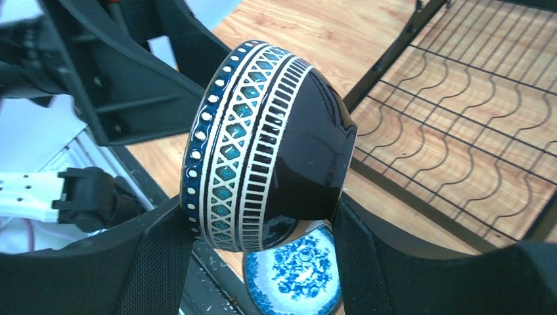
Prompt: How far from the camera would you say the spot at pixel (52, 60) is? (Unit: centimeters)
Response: Estimated at 19.0 centimeters.

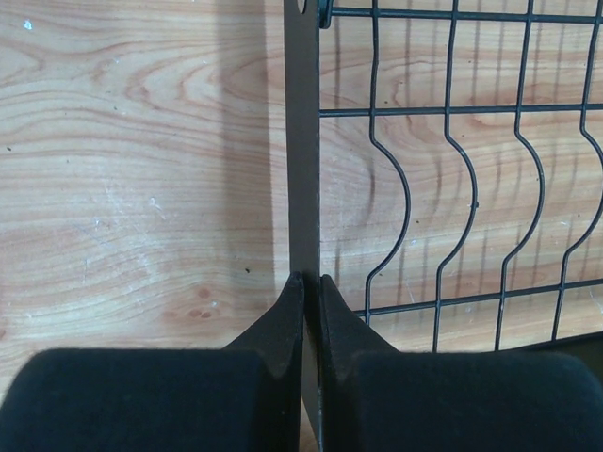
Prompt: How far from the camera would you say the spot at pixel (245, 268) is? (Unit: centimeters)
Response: Estimated at 19.4 centimeters.

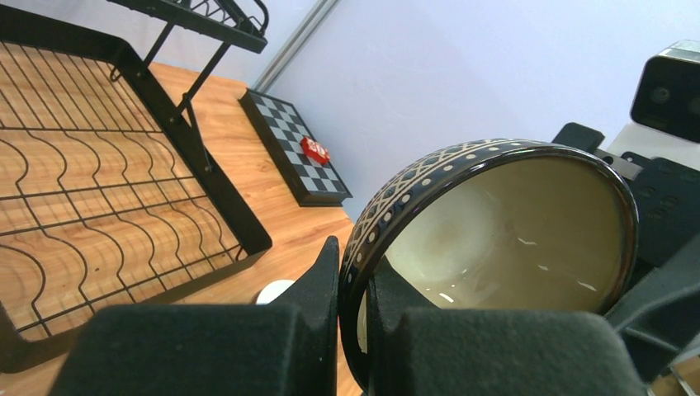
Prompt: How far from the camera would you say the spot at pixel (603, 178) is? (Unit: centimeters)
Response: Estimated at 11.5 centimeters.

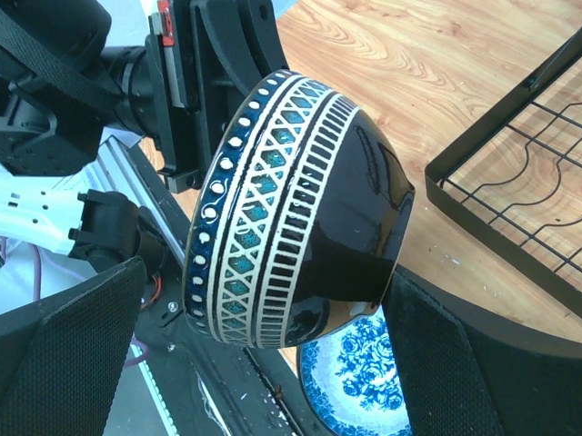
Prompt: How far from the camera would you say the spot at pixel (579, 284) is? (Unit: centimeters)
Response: Estimated at 36.4 centimeters.

